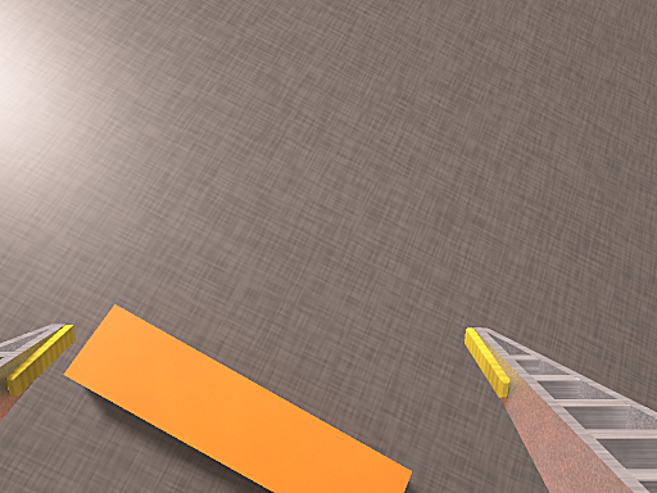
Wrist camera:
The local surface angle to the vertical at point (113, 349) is 90 degrees.
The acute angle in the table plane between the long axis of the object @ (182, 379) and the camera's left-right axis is 27 degrees.
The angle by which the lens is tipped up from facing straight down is 23 degrees.
